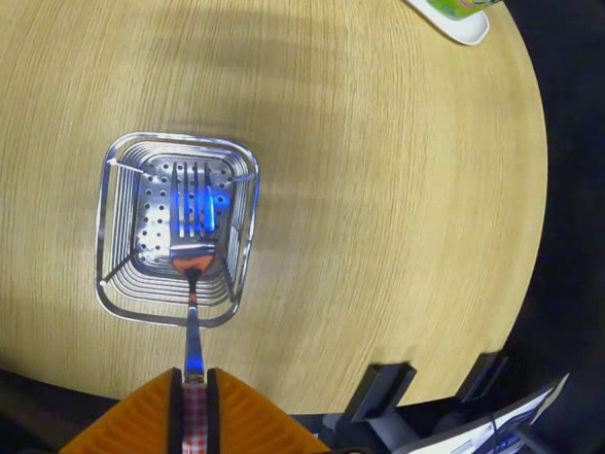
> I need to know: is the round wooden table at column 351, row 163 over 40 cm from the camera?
no
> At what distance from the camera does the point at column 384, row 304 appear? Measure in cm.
29.5 cm
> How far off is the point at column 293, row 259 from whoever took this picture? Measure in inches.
10.5 in
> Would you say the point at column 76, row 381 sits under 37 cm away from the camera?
yes
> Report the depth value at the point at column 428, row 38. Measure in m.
0.273 m
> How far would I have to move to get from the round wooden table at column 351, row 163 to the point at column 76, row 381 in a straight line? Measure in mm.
338 mm
